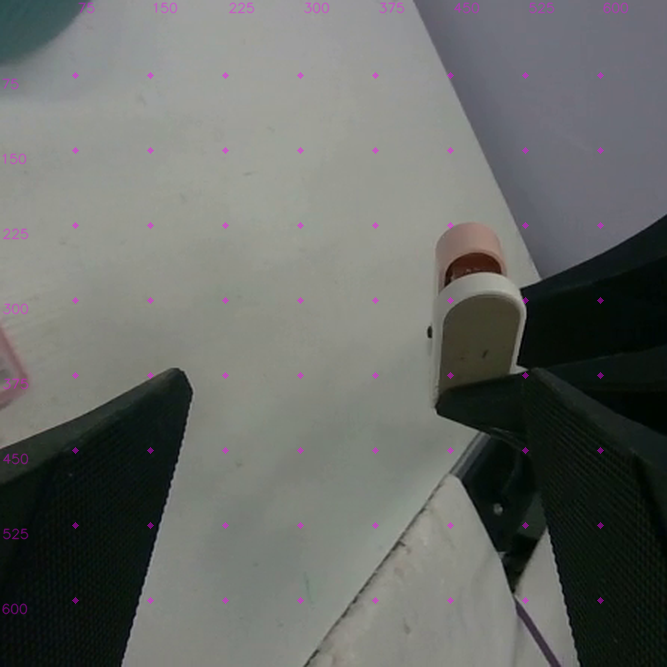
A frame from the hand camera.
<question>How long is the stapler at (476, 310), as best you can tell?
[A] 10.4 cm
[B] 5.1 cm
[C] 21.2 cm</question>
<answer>B</answer>
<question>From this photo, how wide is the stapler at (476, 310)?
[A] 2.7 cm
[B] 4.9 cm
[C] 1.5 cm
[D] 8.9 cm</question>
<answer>A</answer>
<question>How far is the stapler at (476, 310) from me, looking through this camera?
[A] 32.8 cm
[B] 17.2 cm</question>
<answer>B</answer>
